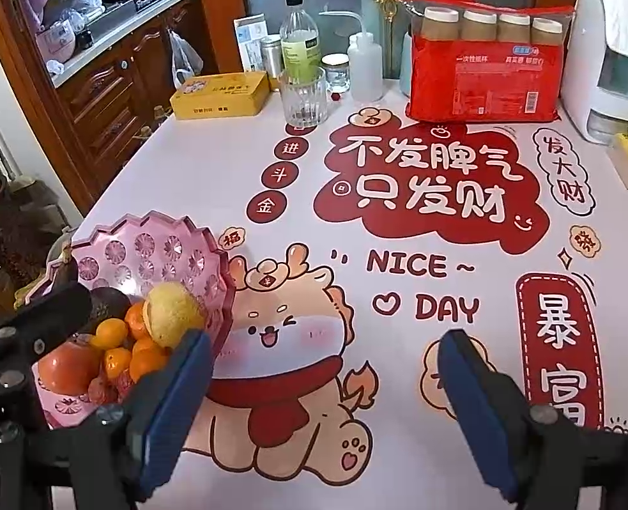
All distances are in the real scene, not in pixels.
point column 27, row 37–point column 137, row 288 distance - 107.0 cm
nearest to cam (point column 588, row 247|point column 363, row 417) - point column 363, row 417
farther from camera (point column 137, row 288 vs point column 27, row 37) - point column 27, row 37
